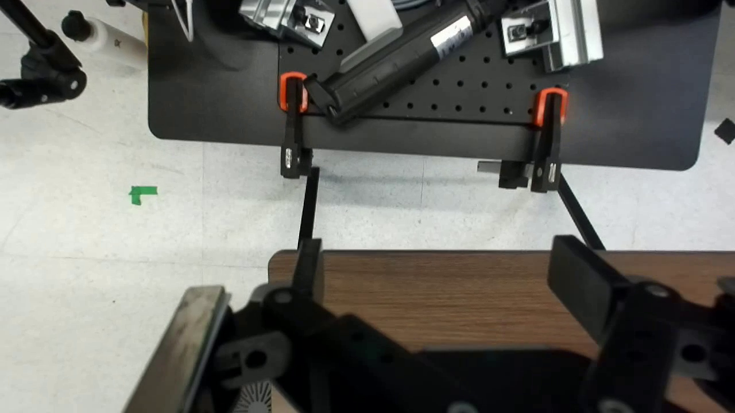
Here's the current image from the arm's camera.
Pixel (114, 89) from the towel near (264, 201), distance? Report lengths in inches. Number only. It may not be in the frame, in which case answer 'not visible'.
not visible

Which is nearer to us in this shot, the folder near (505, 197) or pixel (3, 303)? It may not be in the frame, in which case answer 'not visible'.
not visible

